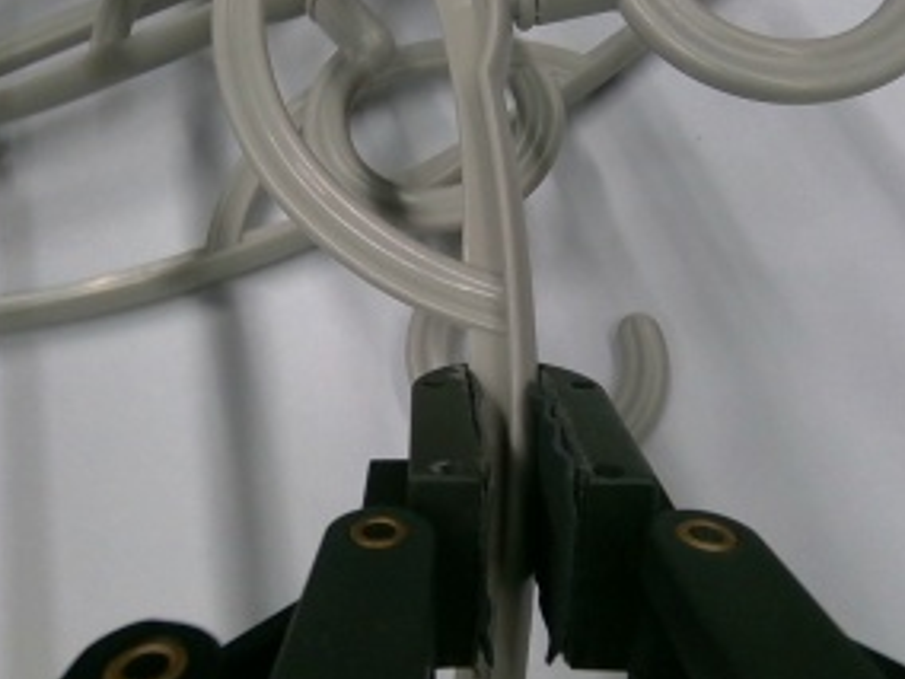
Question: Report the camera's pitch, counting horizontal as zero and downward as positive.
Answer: 66 degrees

